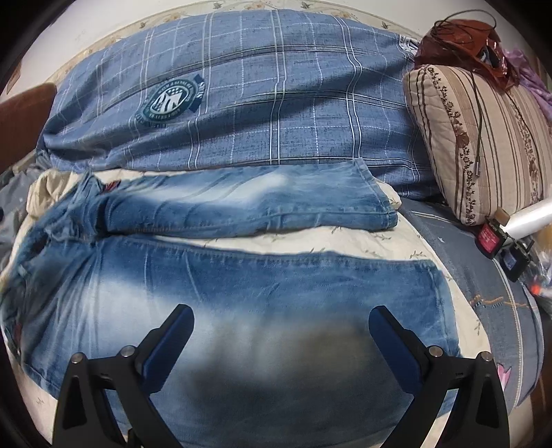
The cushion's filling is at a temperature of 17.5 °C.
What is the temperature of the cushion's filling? 17.5 °C
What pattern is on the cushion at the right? Stripes
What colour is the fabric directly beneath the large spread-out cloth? Cream or off-white
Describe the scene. A large blue cloth with faded patches is spread over a pale covering, with more blue fabric behind it. A cushion stands at the upper right with a reddish-brown item on top. Dark gripper fingers reach in from the bottom edge.
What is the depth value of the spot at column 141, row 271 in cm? The spot at column 141, row 271 has a depth from the camera of 18.7 centimetres.
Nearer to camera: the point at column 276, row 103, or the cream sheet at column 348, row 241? Weighing the point at column 276, row 103 against the cream sheet at column 348, row 241 for camera distance, the nearer is the cream sheet.
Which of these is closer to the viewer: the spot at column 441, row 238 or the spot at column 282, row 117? In the comparison between the spot at column 441, row 238 and the spot at column 282, row 117, the closer to the camera is the spot at column 441, row 238.
